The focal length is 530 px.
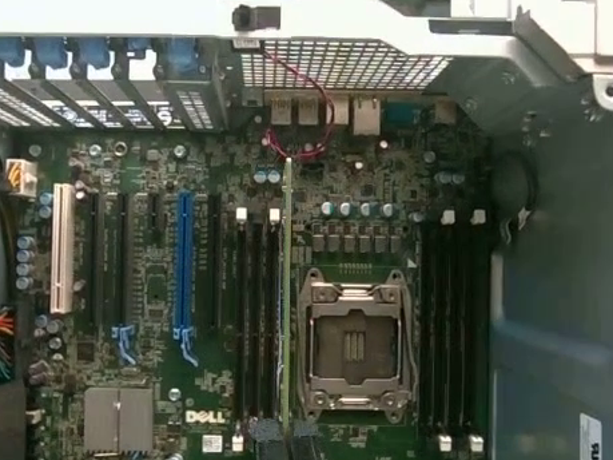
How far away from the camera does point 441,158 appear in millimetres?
372

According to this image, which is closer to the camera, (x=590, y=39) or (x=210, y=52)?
(x=590, y=39)

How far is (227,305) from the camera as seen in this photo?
0.354 m

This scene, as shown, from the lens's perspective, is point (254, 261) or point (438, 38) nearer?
point (438, 38)

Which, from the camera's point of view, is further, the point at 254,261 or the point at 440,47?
the point at 254,261

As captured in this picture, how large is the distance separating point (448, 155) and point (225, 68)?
0.168 m

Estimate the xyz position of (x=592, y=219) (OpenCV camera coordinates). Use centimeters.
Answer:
(13.6, -0.5, 26.3)

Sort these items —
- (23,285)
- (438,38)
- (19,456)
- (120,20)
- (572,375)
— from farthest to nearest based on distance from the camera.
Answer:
1. (23,285)
2. (19,456)
3. (572,375)
4. (438,38)
5. (120,20)

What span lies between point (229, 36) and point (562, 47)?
0.450ft

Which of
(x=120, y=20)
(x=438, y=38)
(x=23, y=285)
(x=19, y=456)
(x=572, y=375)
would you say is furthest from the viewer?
(x=23, y=285)

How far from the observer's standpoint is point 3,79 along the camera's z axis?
0.246m

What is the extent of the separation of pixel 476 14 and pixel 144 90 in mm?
162

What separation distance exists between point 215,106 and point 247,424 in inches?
8.15

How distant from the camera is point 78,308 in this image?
34.6cm

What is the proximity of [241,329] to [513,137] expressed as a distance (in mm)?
210

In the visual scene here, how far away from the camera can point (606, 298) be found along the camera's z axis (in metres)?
0.252

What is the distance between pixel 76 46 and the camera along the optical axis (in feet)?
0.790

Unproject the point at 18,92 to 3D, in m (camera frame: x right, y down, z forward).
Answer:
(-0.154, -0.073, 0.267)

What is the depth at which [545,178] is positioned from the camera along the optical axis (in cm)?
30.5

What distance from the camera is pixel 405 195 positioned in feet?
1.208

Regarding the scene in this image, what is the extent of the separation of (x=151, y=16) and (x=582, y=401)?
265mm

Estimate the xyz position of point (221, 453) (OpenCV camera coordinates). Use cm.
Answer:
(-5.8, 15.2, 34.9)

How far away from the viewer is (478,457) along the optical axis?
1.192ft
